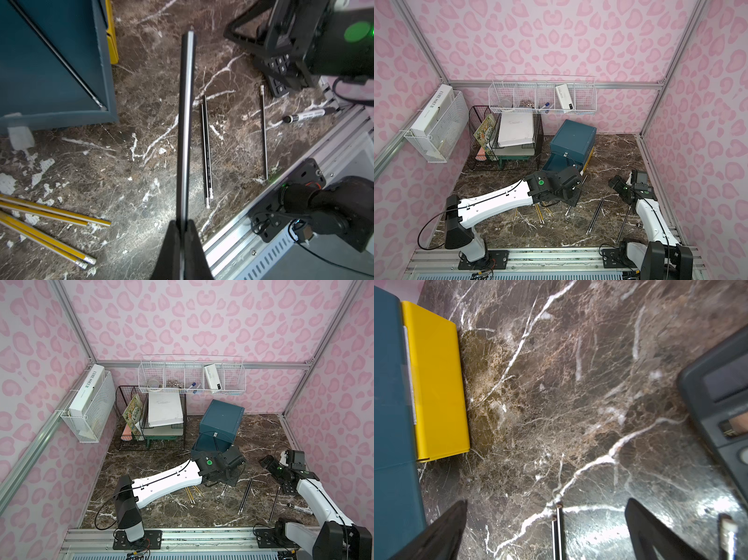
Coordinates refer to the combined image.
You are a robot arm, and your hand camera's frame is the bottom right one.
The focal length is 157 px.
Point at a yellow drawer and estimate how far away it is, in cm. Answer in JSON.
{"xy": [436, 377], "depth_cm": 23.0}
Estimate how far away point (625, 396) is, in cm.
14.4
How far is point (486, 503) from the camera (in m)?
0.26
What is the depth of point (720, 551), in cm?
11.6
